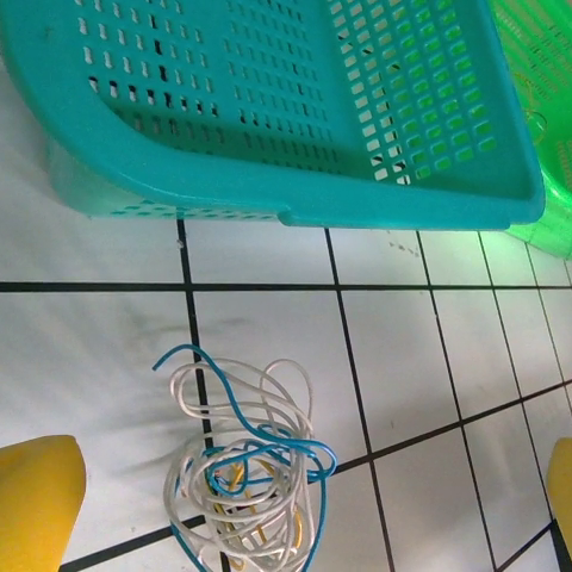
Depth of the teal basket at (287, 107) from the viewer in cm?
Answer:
29
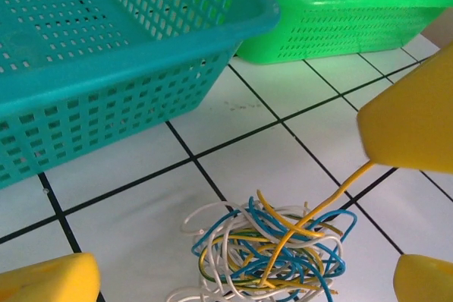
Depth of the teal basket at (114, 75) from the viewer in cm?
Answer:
13
